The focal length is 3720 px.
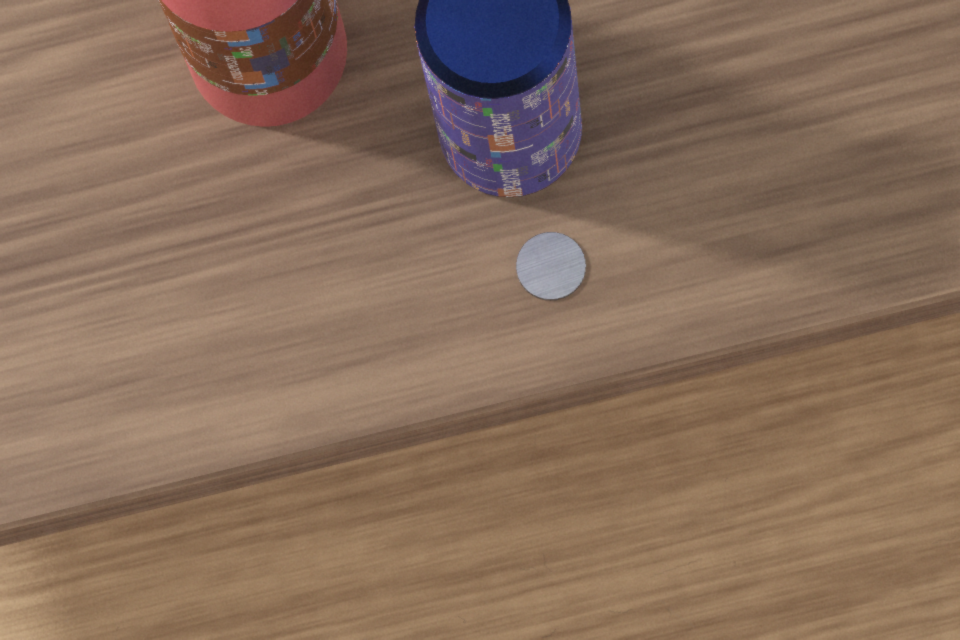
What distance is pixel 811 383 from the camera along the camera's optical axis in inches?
80.56

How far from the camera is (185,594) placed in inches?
80.22

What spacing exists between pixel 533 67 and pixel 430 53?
0.035 meters

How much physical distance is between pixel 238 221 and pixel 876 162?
237mm

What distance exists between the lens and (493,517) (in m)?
2.038

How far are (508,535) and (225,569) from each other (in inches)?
6.15

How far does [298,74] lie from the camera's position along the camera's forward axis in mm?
1342

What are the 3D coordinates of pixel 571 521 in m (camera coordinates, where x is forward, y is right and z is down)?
(2.036, 0.050, 0.110)

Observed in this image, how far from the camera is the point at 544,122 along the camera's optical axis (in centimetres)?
129.6

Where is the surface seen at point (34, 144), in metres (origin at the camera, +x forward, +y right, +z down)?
(1.392, -0.166, -0.066)

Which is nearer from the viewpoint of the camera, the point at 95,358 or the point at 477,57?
the point at 477,57

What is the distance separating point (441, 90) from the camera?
49.88 inches

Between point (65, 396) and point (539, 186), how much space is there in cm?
19.0

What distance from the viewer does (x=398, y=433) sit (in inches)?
53.56

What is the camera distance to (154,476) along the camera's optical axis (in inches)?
53.53

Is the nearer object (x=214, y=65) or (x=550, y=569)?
(x=214, y=65)
